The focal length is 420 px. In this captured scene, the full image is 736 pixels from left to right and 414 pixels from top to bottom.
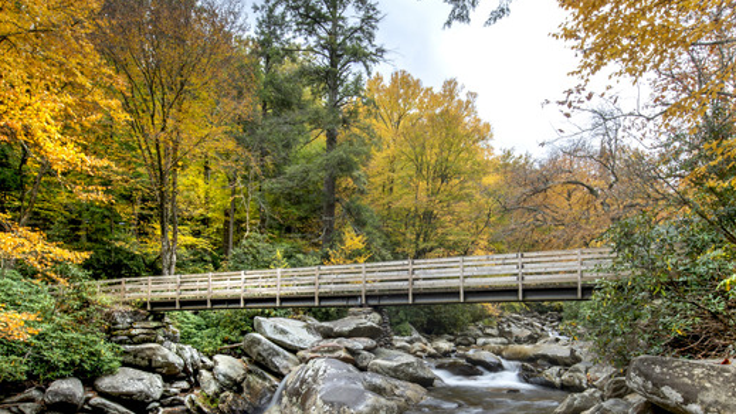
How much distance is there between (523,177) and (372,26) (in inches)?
442

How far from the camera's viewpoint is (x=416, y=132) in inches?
801

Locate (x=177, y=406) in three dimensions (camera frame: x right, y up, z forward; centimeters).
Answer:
(-480, -511, 1049)

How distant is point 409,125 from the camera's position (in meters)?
20.5

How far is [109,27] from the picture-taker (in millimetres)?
15082

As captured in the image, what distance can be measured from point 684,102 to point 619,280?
2.76m

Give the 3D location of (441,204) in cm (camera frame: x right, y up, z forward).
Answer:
(356, 1, 1993)

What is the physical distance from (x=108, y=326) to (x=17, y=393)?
120 inches

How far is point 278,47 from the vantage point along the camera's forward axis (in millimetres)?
21865

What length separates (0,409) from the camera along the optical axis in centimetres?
890

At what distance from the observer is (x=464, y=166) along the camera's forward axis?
20.3 metres

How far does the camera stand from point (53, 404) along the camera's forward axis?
9327 millimetres

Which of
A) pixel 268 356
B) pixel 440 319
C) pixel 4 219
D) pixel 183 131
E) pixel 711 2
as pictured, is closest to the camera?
pixel 711 2

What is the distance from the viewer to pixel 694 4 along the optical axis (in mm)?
5452

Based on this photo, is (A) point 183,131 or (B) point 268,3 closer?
(A) point 183,131

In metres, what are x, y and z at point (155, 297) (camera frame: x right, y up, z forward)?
(-7.31, -3.19, 14.69)

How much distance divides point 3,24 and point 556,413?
12.6 meters

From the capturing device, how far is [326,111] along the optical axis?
2134 centimetres

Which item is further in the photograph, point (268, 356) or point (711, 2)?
point (268, 356)

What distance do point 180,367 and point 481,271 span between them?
8755mm

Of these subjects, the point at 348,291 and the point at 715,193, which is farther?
the point at 348,291

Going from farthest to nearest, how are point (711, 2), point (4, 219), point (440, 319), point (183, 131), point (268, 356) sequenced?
point (440, 319), point (183, 131), point (268, 356), point (4, 219), point (711, 2)

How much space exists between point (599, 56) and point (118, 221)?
20.4 meters
